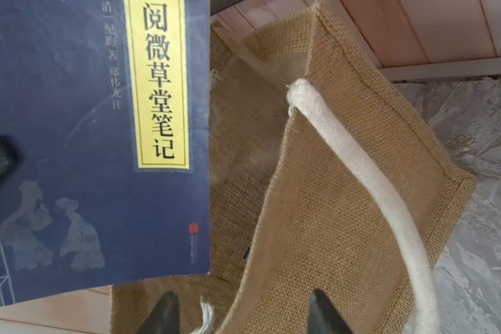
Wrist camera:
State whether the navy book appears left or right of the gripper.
left
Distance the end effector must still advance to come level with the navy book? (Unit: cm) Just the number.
6.8
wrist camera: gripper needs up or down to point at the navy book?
up
